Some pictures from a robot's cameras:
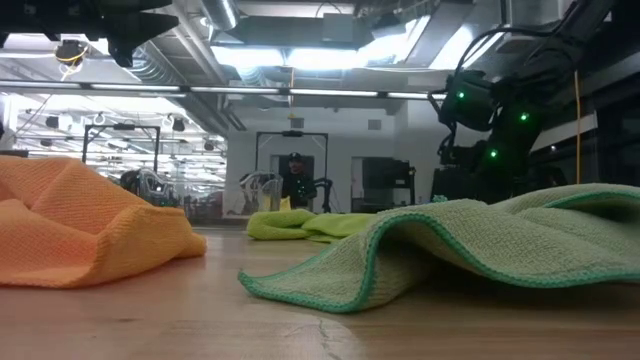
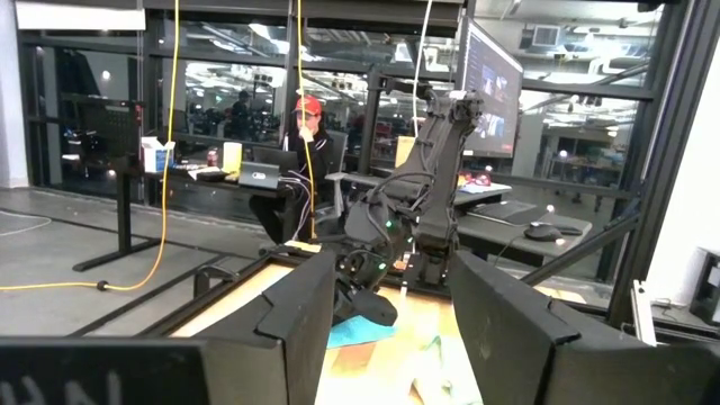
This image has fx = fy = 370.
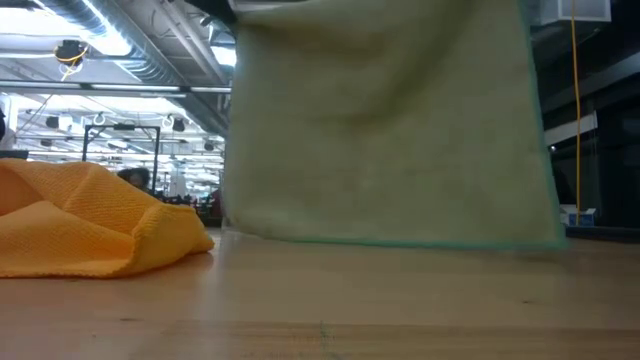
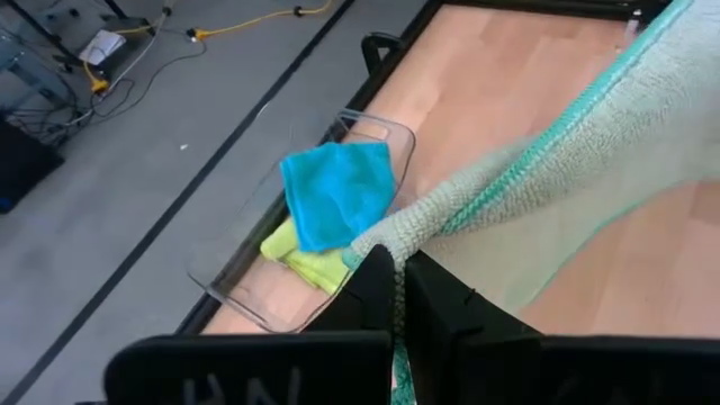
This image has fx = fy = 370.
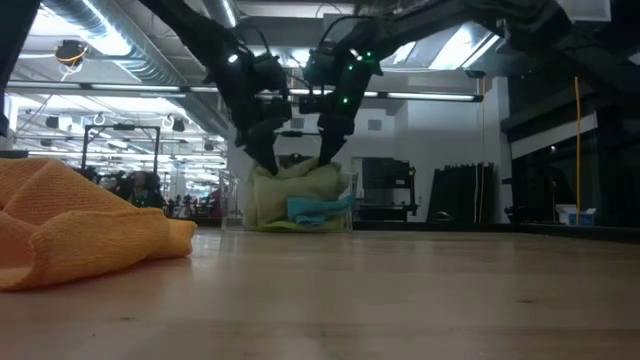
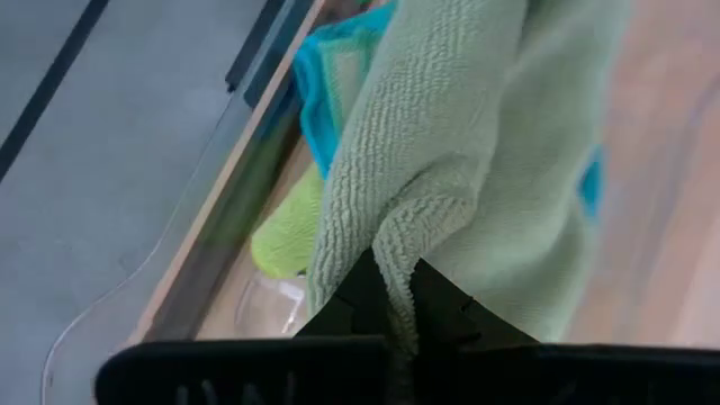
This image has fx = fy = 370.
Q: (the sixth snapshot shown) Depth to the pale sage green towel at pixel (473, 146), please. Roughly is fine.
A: The camera is 0.1 m from the pale sage green towel at pixel (473, 146).
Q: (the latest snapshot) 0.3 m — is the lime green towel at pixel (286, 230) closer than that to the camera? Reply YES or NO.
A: YES
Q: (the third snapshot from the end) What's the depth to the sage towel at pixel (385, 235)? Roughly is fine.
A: 0.1 m from the camera.
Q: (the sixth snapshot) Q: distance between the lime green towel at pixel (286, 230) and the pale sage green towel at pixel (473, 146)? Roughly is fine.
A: About 0.1 m apart.
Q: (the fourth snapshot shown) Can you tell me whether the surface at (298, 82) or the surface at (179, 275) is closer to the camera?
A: The closer one is the surface at (179, 275).
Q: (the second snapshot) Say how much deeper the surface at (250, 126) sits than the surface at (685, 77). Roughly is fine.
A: It's 3.1 m deeper.
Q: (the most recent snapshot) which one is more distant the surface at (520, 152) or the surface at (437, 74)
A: Looks like the surface at (520, 152).
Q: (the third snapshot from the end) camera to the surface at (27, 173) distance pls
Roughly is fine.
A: 2.3 m or so.
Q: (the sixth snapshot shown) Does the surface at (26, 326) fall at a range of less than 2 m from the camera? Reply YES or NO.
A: YES
